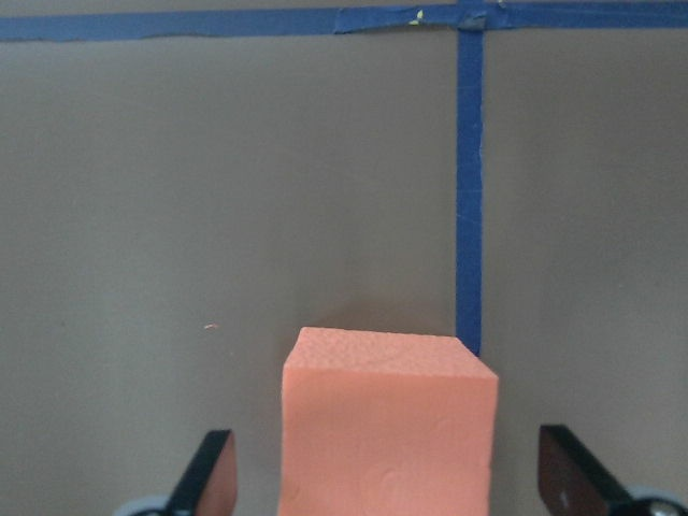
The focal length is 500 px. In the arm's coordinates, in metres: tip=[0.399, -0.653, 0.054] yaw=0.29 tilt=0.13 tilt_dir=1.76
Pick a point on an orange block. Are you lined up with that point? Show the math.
Orange block: at (388, 413)
Going straight down, the gripper lands at: (383, 439)
Error right in the picture ≈ 0.000 m
Error up in the picture ≈ 0.017 m
Picture right, in the arm's axes = (cos(yaw), sin(yaw)) = (cos(0.29), sin(0.29)) = (0.958, 0.286)
Picture up, in the arm's axes = (-sin(yaw), cos(yaw)) = (-0.286, 0.958)
Move = error right * picture right + error up * picture up = 0.000 * (0.958, 0.286) + 0.017 * (-0.286, 0.958) = (-0.005, 0.016) m
Target = tip + move = (0.399, -0.653) + (-0.005, 0.016) = (0.394, -0.637) m
Distance to move = sqrt((-0.005)^2 + 0.016^2) = 0.017 m
Lined up (within 0.02 m)? 0.017 < 0.02, so yes
